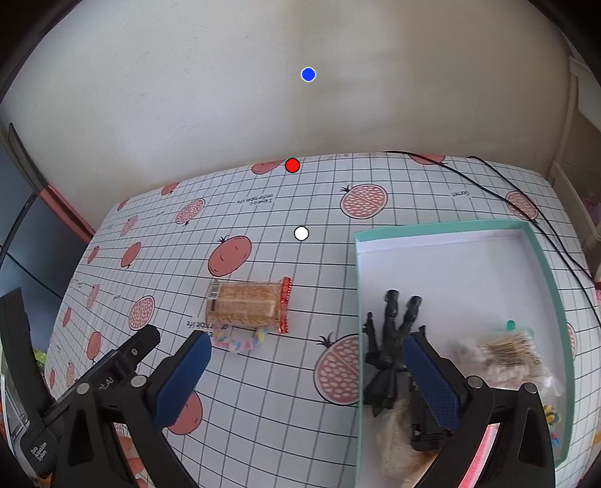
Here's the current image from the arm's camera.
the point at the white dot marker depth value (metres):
0.297
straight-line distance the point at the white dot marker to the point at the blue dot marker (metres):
0.302
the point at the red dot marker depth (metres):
0.386
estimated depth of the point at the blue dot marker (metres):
0.311
